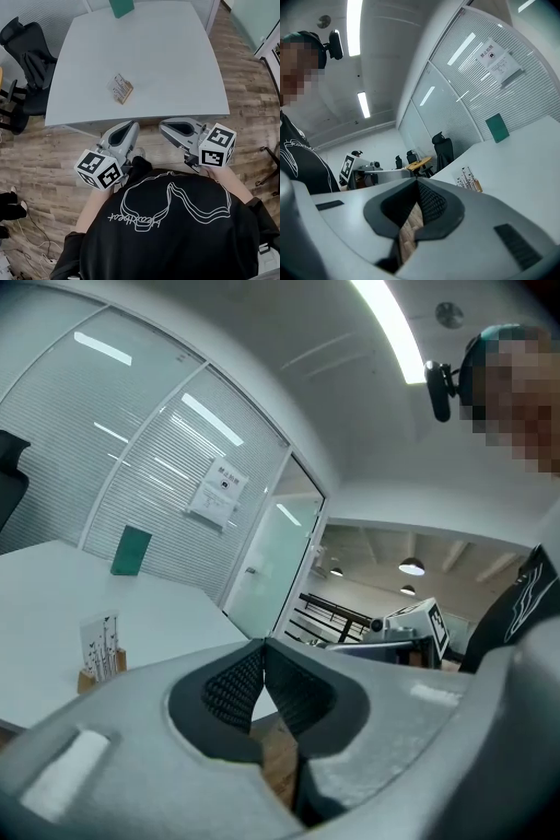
(1) So which is further, pixel column 228, row 583 or pixel column 304, row 570?
Solution: pixel column 304, row 570
(2) What's the as-the-crow-flies distance from pixel column 228, row 583 to pixel column 255, row 507? (in cm)
Solution: 72
(3) distance camera pixel column 380, row 512
(in cm)
Solution: 189
(4) For this photo, is pixel column 262, row 564 or pixel column 195, row 457 closer to the camera?
Solution: pixel column 195, row 457
